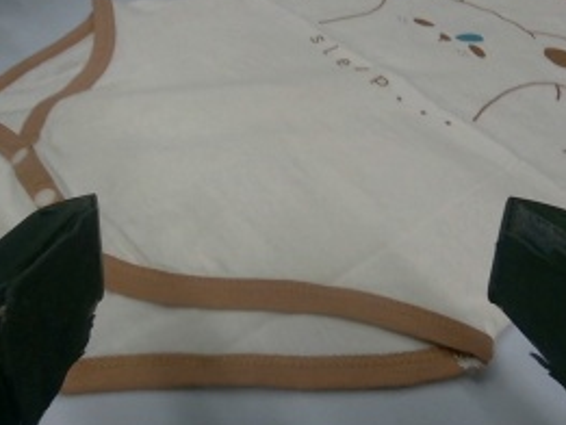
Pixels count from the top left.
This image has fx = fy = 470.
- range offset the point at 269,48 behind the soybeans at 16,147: Not in this picture.
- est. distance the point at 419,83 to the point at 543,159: 7.4 centimeters.
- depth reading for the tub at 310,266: No tub visible.
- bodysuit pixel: 311,131
